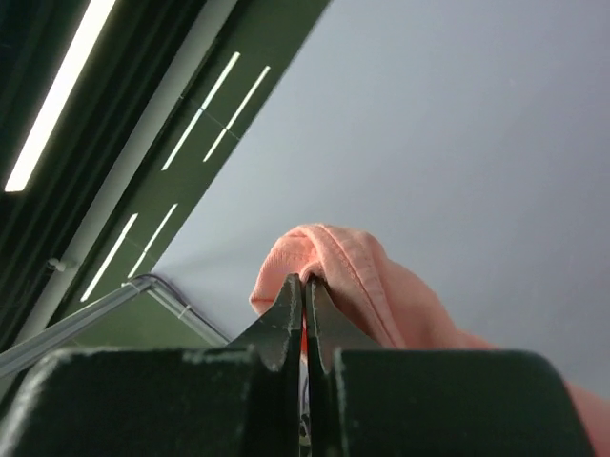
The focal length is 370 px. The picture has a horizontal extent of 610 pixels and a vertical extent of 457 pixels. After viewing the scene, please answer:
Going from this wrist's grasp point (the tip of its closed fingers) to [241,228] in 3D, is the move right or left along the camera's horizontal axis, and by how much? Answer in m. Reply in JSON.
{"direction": "left", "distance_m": 0.151}

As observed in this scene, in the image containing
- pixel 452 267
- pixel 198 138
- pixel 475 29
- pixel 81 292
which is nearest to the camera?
pixel 475 29

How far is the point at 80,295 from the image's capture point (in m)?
2.371

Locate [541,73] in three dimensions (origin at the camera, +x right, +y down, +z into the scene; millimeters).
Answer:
(407, -278, 644)

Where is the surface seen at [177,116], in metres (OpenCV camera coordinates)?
(-0.688, -0.610, 1.951)

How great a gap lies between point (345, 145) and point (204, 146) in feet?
4.537

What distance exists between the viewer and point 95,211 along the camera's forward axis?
2156mm

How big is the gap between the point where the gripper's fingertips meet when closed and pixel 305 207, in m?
0.660

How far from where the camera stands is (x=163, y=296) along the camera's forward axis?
0.924m

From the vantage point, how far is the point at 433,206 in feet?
2.434

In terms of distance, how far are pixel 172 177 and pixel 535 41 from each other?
1.796 metres

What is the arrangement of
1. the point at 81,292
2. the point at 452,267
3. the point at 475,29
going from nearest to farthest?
the point at 475,29, the point at 452,267, the point at 81,292

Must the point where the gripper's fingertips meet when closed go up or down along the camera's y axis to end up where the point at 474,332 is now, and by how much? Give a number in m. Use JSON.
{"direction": "down", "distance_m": 0.193}

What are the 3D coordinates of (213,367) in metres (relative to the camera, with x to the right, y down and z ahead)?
(-0.008, 0.012, 0.033)

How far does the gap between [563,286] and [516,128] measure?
32.2 cm

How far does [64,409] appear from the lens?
3.1cm

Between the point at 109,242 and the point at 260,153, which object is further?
the point at 109,242

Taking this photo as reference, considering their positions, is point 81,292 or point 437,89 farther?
point 81,292

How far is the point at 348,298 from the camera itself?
129mm

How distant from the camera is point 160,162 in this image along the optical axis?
2028 mm

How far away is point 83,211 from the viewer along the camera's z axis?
2.125 metres

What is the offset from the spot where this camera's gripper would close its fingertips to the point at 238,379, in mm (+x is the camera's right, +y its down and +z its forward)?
(-4, -6, -116)

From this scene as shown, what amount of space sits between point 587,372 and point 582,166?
420 millimetres

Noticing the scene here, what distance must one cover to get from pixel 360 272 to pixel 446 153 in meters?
0.651

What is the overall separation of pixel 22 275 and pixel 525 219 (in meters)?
2.438

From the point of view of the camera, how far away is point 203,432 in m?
0.030

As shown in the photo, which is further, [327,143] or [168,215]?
[168,215]
